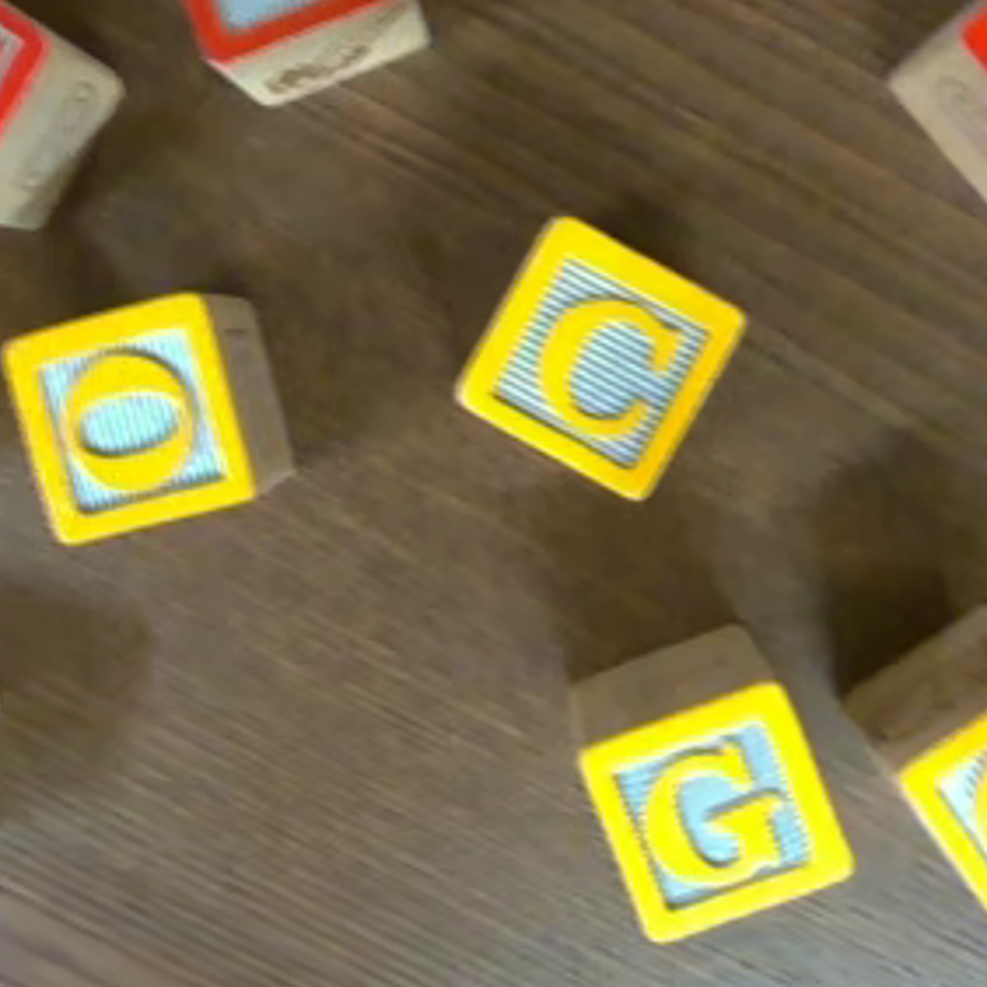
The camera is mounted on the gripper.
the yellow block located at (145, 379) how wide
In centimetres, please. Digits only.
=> 3.8
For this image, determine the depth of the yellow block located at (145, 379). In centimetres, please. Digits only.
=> 15.9
